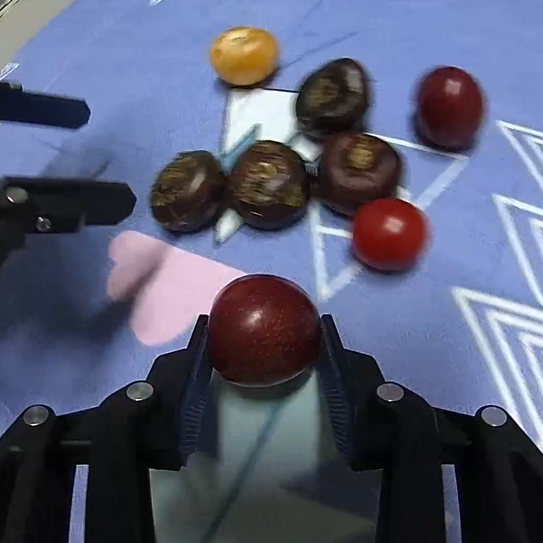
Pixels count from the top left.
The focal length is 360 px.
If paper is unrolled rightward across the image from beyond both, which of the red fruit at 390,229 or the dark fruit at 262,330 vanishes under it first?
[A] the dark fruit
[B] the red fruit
[A] the dark fruit
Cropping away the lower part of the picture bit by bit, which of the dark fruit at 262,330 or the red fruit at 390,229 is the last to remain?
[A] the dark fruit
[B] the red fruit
[B] the red fruit
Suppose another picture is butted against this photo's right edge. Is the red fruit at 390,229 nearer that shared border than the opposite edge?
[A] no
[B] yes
[B] yes
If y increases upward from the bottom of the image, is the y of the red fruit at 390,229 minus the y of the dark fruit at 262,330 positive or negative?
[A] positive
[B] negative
[A] positive
